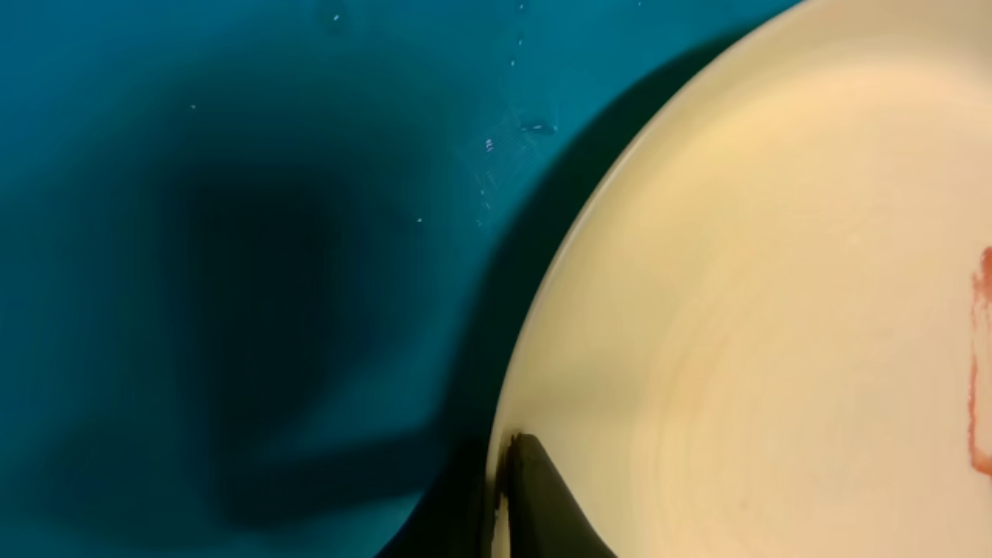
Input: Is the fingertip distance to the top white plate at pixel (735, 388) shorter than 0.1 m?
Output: Yes
